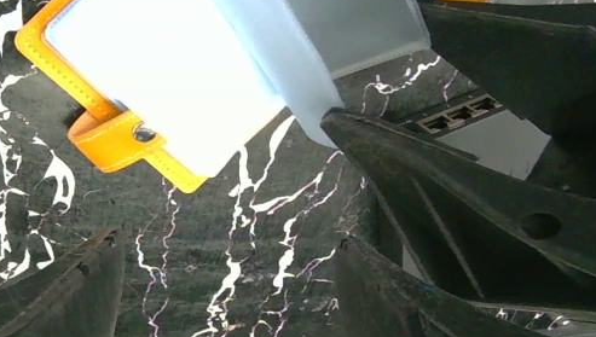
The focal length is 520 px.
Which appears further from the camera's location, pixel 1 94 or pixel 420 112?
pixel 420 112

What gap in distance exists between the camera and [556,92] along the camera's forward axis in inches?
7.74

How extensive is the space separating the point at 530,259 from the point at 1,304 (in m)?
0.143

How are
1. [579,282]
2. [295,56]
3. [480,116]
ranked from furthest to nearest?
[480,116], [295,56], [579,282]

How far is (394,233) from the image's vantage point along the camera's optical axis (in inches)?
12.38

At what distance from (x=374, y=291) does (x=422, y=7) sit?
0.420 ft

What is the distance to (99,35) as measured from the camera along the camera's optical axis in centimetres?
18.1

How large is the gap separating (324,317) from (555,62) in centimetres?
22.9

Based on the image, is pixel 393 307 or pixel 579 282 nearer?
pixel 393 307

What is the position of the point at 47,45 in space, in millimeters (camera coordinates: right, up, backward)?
(-90, 44, -179)

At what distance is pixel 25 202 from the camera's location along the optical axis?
21.5cm

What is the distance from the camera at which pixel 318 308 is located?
349 millimetres

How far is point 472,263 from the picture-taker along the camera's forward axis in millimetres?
177

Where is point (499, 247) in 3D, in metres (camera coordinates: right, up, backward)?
(0.062, -0.024, -0.169)

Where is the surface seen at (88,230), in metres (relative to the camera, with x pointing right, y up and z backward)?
(-0.099, -0.029, -0.237)

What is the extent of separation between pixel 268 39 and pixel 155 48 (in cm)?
4.4

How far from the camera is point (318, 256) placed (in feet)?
1.049

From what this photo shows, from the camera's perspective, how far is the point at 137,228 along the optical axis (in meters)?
0.249

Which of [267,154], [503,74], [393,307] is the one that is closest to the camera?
[393,307]

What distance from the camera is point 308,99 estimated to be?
0.194 metres

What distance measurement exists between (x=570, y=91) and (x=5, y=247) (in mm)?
236

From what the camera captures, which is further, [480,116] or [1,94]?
[480,116]

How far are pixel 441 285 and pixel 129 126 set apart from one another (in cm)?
13.0
